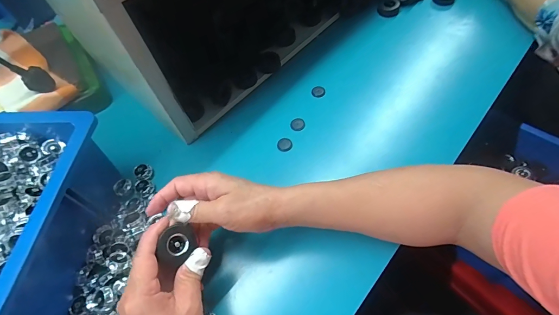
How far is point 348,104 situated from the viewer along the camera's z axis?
499mm

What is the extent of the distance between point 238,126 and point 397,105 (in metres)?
0.25

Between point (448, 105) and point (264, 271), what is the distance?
37.3 centimetres

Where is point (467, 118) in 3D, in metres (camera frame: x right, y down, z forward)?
(0.278, -0.058, 0.467)

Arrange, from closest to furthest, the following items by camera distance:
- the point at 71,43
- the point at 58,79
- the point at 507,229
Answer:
the point at 507,229 < the point at 58,79 < the point at 71,43

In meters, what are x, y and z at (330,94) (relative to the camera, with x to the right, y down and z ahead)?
(0.082, -0.100, 0.504)

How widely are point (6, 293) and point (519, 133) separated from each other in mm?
872

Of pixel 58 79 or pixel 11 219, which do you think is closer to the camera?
pixel 11 219

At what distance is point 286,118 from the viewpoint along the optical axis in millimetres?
476

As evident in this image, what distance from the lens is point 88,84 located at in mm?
514

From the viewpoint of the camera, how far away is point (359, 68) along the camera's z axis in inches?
21.36

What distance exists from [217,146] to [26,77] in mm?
291

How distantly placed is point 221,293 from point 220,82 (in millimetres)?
306

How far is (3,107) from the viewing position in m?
0.45

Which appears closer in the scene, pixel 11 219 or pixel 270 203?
pixel 270 203

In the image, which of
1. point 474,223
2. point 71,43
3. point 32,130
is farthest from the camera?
point 71,43

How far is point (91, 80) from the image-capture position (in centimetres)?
52.4

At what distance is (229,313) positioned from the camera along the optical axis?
0.35 metres

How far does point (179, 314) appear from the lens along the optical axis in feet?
0.90

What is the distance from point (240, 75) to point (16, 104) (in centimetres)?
32.5

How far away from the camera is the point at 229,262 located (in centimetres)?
37.2

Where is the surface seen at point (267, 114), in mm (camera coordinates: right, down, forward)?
(-19, -66, 486)

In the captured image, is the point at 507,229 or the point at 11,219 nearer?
the point at 507,229
